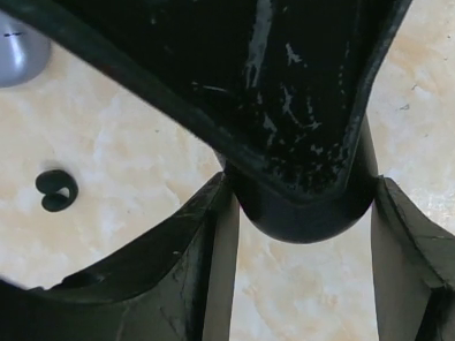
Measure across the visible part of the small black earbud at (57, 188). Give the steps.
Real size ~ 2.5 cm
Endpoints: (52, 170), (64, 209)
Apparent size = sqrt((64 - 52)**2 + (209 - 170)**2) = 41 px
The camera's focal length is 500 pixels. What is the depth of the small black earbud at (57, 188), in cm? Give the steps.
Distance = focal length * real size / apparent size = 500 * 2.5 / 41 = 30.5 cm
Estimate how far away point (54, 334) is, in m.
0.047
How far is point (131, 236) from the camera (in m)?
0.310
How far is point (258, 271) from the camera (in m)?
0.299
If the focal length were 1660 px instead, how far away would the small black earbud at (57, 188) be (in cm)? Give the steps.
Distance = focal length * real size / apparent size = 1660 * 2.5 / 41 = 101.2 cm
